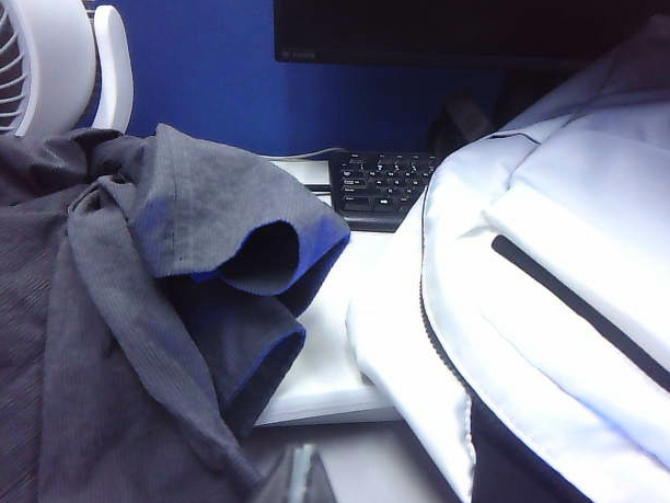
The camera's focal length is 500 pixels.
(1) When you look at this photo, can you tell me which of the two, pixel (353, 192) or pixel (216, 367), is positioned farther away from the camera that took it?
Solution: Pixel (353, 192)
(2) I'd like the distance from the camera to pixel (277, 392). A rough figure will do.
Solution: 26 cm
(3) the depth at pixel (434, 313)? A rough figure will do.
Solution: 25 cm
